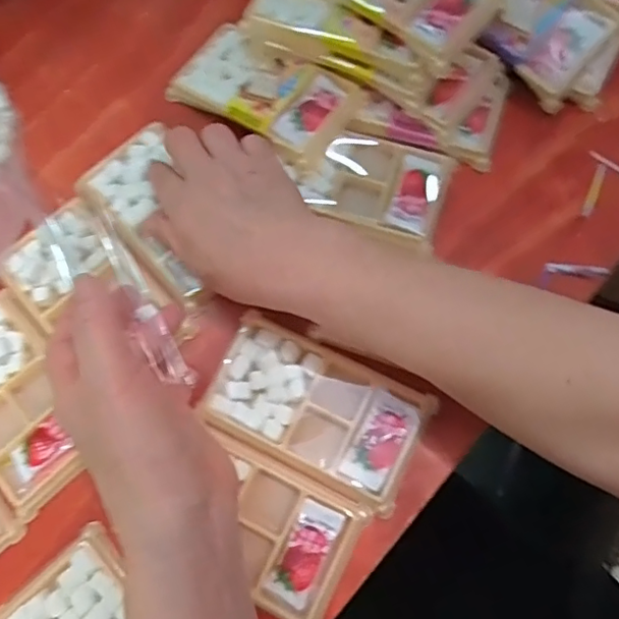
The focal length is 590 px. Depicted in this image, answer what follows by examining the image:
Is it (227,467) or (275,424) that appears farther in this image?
(275,424)

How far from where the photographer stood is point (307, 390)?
37.6 cm

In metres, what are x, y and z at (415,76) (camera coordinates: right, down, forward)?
(0.072, -0.158, 0.400)

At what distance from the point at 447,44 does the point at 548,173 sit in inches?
4.52

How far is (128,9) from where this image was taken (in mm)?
491

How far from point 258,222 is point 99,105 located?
225mm

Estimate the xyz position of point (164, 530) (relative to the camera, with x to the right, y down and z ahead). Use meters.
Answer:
(-0.060, 0.091, 0.242)

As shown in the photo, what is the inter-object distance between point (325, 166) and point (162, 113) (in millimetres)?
138

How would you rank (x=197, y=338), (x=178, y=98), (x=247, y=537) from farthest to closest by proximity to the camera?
(x=178, y=98)
(x=197, y=338)
(x=247, y=537)

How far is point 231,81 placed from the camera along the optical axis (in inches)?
17.06

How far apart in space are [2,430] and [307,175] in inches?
10.45

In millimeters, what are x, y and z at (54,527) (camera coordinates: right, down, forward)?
(-162, 139, 375)

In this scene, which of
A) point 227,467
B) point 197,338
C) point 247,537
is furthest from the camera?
point 197,338

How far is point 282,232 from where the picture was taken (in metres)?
0.323

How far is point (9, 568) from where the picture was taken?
14.21 inches

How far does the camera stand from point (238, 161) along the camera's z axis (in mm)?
371

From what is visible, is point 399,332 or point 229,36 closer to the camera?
point 399,332

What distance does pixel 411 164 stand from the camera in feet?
1.372

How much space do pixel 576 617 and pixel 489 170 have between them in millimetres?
329

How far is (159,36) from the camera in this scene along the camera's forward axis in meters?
0.484

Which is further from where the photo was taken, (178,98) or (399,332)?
(178,98)

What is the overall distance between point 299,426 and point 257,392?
0.115 ft

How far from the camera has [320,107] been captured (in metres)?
0.415
